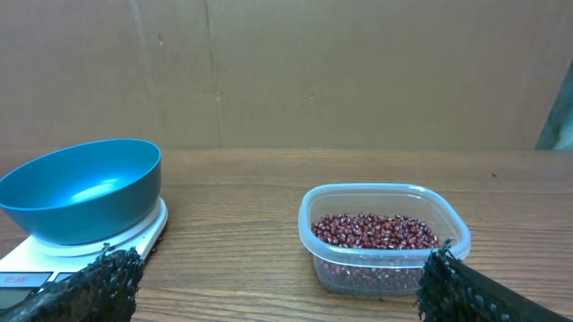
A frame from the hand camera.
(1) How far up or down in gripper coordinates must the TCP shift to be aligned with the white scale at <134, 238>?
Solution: You'd move 15.6 cm down.
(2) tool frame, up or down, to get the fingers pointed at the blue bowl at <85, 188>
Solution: It's down.
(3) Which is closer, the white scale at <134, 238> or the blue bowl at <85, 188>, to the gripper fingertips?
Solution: That's the white scale.
